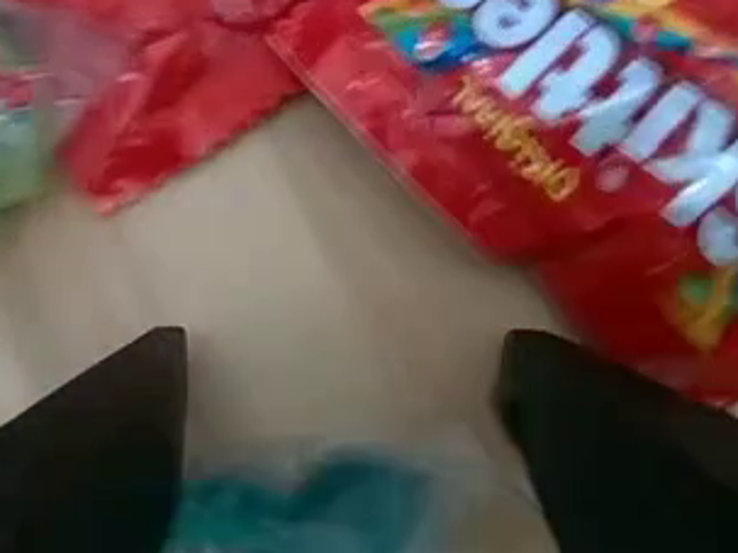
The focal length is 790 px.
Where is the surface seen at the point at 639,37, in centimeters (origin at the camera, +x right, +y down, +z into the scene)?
(3.3, -2.9, 9.7)

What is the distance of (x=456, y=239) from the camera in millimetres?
110

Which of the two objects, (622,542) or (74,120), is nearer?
(622,542)

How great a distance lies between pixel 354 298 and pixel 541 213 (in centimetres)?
2.7

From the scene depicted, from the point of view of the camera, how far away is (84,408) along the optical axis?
7.6cm

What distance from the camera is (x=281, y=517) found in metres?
0.097

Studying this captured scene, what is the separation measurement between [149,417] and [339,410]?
0.095ft

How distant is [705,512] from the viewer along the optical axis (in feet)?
0.229

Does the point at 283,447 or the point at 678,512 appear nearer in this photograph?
the point at 678,512

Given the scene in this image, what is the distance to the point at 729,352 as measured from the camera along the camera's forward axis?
9.5 centimetres

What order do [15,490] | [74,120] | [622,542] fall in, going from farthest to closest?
[74,120] → [622,542] → [15,490]

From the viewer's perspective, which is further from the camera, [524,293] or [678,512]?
[524,293]

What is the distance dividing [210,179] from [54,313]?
0.028 m

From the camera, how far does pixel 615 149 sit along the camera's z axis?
94 mm

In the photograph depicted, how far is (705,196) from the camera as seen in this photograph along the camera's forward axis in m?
0.091

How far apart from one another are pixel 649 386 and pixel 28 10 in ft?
0.307

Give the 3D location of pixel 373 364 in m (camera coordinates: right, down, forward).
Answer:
(0.000, 0.012, 0.107)

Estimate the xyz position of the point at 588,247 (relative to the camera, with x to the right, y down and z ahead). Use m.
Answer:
(0.026, -0.004, 0.097)

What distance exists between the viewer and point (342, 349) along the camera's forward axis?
107mm

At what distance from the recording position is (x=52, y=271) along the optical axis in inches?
4.18

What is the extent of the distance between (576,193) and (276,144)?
4.1cm

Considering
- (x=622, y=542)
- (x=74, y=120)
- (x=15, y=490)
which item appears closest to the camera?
(x=15, y=490)

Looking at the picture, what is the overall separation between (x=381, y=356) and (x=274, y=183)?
2.8cm
